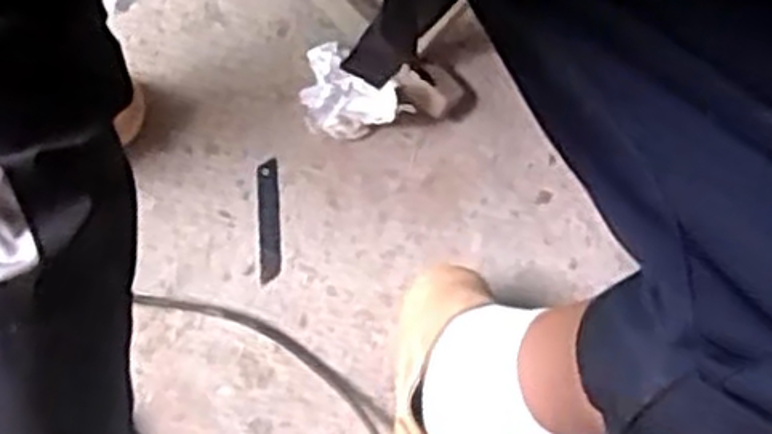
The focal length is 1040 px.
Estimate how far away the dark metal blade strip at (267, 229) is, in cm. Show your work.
Edge pixels: (266, 159), (271, 281)
Physical size ≈ 9.8 cm
Size in pixels = √((271 - 266)² + (281 - 159)²) = 122 px
Depth = focal length × physical size / size in pixels = 1040 × 9.8 / 122 = 83.5 cm
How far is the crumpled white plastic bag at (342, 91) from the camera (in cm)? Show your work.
Edge pixels: (298, 94), (397, 94)
Physical size ≈ 8.0 cm
Size in pixels = 397 - 298 = 99 px
Depth = focal length × physical size / size in pixels = 1040 × 8.0 / 99 = 84.0 cm
